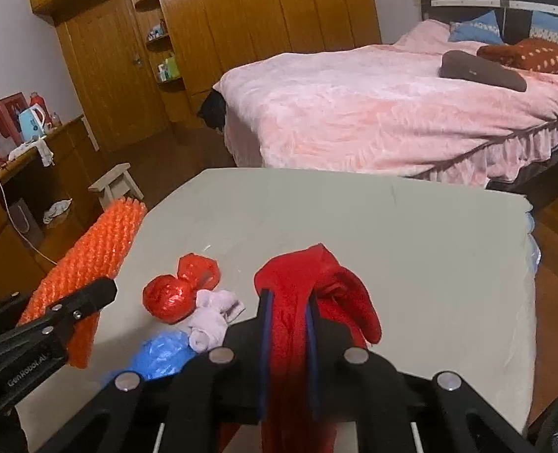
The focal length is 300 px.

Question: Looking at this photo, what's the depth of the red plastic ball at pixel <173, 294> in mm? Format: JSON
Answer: {"result_mm": 283}

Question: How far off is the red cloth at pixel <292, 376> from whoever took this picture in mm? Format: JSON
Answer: {"result_mm": 95}

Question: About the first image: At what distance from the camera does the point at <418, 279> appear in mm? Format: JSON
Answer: {"result_mm": 264}

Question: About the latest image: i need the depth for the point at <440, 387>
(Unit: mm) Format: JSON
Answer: {"result_mm": 64}

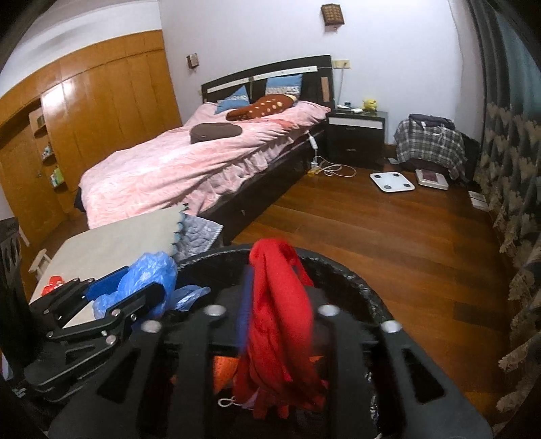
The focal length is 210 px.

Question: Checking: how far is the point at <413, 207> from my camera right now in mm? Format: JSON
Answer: {"result_mm": 1084}

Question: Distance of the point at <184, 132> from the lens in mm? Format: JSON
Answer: {"result_mm": 1655}

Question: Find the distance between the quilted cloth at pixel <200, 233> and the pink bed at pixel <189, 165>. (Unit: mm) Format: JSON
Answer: {"result_mm": 442}

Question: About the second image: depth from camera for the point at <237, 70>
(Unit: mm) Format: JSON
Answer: {"result_mm": 2039}

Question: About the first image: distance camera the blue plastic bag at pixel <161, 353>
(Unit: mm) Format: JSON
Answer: {"result_mm": 218}

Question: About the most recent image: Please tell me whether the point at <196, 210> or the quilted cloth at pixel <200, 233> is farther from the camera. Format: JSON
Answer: {"result": "point at <196, 210>"}

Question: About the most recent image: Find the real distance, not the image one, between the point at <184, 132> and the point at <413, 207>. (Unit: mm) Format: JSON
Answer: {"result_mm": 1931}

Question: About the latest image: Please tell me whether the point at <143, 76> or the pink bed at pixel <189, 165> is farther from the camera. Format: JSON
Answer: {"result": "point at <143, 76>"}

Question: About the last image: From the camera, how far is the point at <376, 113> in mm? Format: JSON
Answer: {"result_mm": 1394}

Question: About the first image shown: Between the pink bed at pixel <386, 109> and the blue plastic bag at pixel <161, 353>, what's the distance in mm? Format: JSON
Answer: {"result_mm": 662}

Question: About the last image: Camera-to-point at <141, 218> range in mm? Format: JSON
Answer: {"result_mm": 491}

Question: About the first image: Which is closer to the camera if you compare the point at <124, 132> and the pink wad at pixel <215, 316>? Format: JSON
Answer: {"result": "pink wad at pixel <215, 316>"}

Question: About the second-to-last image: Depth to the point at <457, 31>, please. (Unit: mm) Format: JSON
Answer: {"result_mm": 1543}

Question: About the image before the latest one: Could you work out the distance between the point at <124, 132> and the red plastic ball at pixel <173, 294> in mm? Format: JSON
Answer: {"result_mm": 3589}

